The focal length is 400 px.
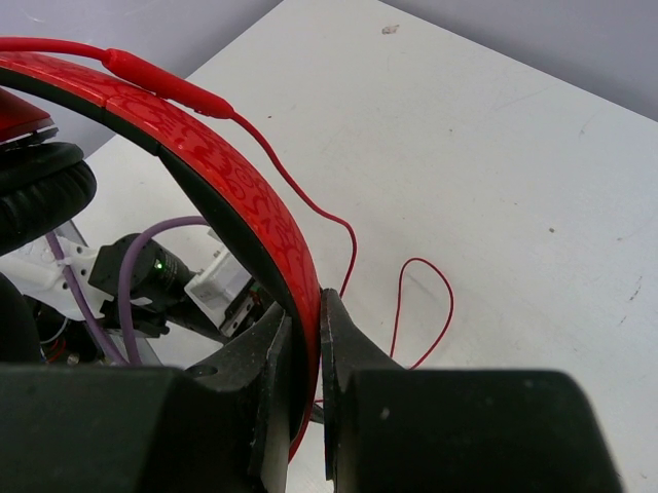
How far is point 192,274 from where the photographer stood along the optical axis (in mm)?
382

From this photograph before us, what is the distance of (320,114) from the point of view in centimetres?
68.1

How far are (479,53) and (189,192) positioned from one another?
2.284 feet

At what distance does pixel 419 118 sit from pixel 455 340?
0.350 meters

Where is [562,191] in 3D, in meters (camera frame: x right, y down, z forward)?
(0.305, -0.080, 0.521)

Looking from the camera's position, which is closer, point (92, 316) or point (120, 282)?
point (120, 282)

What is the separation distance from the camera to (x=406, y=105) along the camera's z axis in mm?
645

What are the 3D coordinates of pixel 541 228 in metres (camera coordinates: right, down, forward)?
(0.268, -0.031, 0.507)

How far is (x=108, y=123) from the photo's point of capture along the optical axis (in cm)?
9.5

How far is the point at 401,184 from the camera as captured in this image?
0.583 meters

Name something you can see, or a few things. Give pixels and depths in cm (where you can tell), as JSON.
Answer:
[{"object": "thin red cable", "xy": [354, 245]}, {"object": "headband", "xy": [231, 181], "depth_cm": 10.0}]

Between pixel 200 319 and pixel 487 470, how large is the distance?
0.378 metres

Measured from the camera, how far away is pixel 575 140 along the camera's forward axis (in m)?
0.549

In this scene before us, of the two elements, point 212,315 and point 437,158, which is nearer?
point 212,315

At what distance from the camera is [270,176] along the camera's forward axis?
0.644m

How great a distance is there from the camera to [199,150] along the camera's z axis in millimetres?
98

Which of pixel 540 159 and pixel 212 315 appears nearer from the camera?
pixel 212 315

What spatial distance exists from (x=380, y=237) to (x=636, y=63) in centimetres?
39.3
